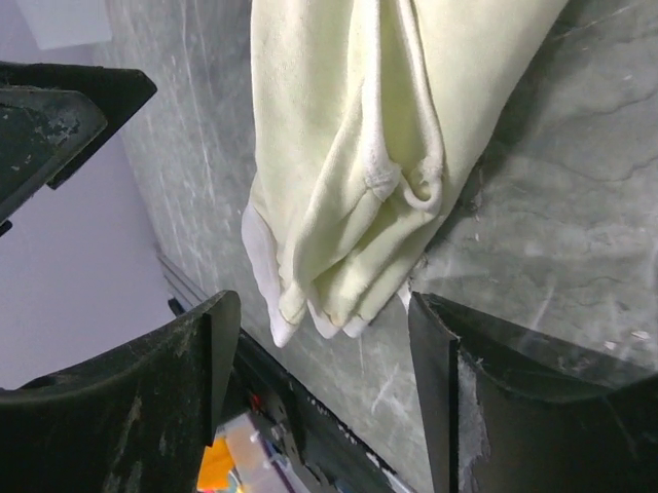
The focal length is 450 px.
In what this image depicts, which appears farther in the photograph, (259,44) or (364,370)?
(364,370)

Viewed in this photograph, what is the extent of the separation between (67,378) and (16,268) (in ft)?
1.85

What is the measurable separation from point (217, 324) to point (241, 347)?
257mm

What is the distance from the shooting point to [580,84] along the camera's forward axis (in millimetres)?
82

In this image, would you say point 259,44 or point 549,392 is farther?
point 259,44

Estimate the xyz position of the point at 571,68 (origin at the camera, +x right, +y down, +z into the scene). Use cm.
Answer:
(4.6, -3.4, 8.3)

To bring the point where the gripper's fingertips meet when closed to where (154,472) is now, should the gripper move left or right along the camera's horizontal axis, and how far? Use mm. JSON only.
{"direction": "left", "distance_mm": 33}

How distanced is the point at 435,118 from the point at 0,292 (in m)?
0.61

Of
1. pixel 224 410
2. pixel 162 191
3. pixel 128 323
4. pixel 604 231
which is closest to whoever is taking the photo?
pixel 604 231

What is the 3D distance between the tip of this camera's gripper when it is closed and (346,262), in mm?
15

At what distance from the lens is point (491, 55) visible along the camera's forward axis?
3.22 inches

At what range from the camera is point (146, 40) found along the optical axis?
311mm

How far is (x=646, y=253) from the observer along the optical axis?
8.3 centimetres

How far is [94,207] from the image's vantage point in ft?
1.87

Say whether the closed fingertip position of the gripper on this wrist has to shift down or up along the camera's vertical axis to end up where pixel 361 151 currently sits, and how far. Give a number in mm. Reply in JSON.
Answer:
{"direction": "up", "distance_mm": 42}

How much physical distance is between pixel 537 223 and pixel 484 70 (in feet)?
0.12

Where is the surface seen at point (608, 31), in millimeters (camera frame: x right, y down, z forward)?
(49, -38, 75)

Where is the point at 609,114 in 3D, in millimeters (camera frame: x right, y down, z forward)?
(52, -24, 80)

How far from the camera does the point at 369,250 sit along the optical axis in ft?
0.46

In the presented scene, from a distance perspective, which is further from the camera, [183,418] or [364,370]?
[364,370]

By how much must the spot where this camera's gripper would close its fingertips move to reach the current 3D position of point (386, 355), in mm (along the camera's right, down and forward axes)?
(25, 28, 37)

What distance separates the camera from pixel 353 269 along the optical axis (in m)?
0.15

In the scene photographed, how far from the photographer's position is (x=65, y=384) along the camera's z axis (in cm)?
7.6

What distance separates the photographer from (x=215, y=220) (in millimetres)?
328

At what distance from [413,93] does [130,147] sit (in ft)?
1.63

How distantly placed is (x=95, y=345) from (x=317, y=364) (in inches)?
18.74

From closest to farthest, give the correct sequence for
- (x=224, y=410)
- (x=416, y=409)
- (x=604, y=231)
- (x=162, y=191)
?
(x=604, y=231)
(x=416, y=409)
(x=224, y=410)
(x=162, y=191)
